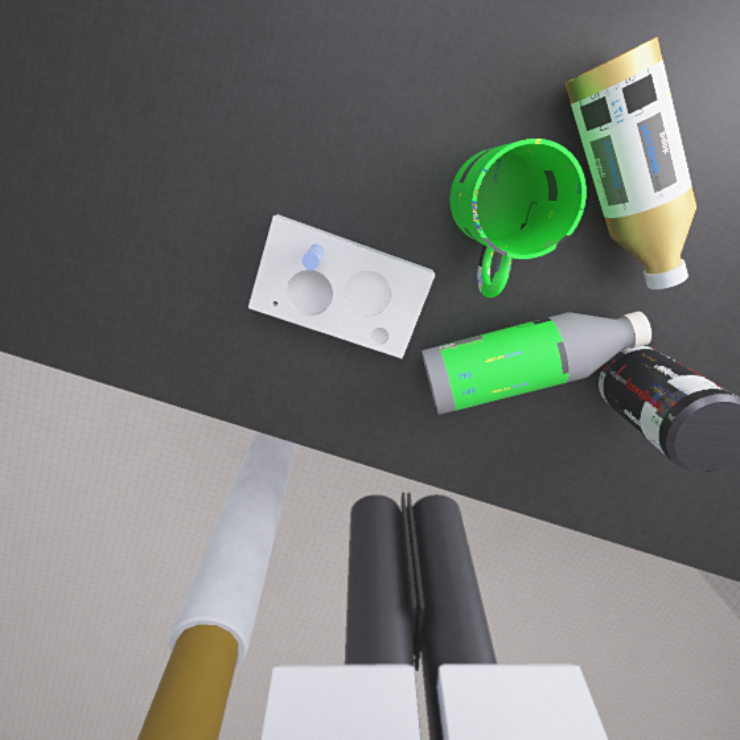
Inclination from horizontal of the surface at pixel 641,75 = 6°
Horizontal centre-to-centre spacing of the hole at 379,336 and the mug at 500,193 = 6.0 inches
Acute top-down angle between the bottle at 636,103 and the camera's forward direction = 23°
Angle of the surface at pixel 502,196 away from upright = 90°
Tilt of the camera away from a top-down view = 21°
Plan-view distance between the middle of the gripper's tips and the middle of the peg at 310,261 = 2.1 inches
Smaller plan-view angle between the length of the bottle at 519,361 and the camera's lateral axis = 15°
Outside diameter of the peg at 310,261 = 0.5 inches
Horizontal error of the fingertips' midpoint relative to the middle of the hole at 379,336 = 1.9 inches
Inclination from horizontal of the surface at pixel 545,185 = 89°
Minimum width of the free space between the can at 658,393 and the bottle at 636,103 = 2.4 inches
